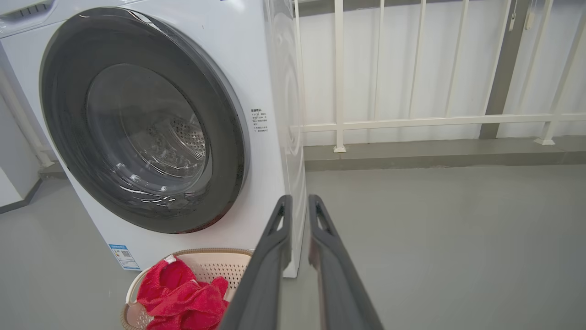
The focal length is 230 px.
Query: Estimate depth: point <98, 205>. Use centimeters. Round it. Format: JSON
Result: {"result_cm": 64}
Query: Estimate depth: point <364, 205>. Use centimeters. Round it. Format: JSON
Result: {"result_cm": 102}
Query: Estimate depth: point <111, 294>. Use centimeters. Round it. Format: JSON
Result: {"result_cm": 71}
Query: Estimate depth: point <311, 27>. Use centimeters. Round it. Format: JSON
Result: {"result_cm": 126}
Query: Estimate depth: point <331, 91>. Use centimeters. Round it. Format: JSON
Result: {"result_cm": 139}
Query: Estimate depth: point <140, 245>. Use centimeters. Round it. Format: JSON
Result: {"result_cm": 69}
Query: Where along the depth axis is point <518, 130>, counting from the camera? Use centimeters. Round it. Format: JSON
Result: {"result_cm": 134}
